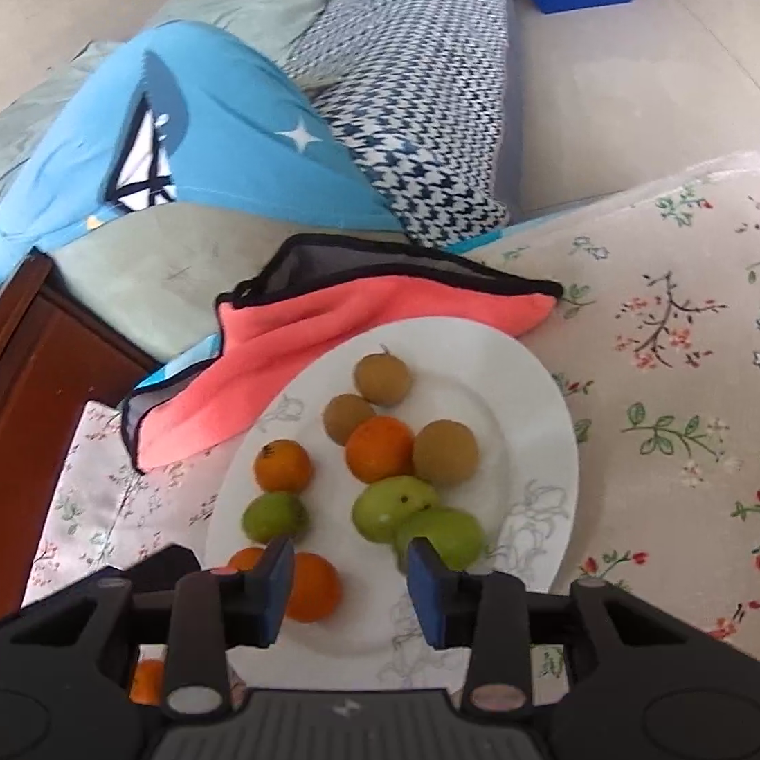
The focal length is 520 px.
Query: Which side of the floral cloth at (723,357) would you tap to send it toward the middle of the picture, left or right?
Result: right
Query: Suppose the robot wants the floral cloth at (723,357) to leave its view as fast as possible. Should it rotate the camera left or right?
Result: left
